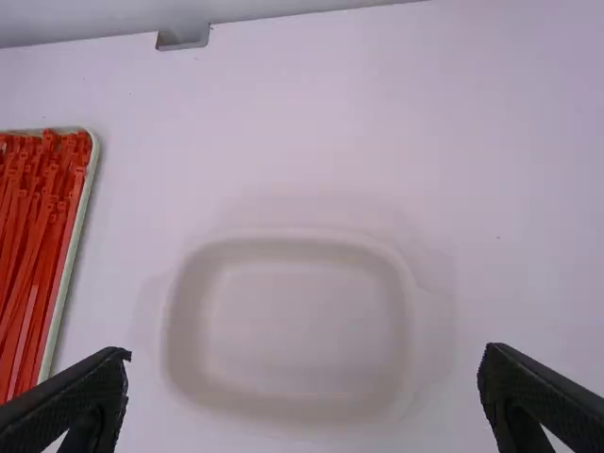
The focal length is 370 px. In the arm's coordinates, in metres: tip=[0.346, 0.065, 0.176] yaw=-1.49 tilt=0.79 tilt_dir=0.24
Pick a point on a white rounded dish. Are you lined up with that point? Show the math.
White rounded dish: at (283, 241)
Going straight down, the gripper lands at: (349, 359)
Gap right in the picture ≈ -0.046 m
Gap up in the picture ≈ 0.090 m
Picture right, in the arm's axes = (cos(yaw), sin(yaw)) = (cos(-1.49), sin(-1.49)) = (0.081, -0.997)
Picture up, in the arm's axes = (-sin(yaw), cos(yaw)) = (0.997, 0.081)
Move = gap right × picture right + gap up × picture up = -0.046 × (0.081, -0.997) + 0.090 × (0.997, 0.081) = (0.086, 0.053) m
Target = tip + move = (0.346, 0.065) + (0.086, 0.053) = (0.432, 0.118) m
Distance to move = √(0.086² + 0.053²) = 0.101 m
Lined up (within 0.02 m)? 0.101 ≥ 0.02, so no
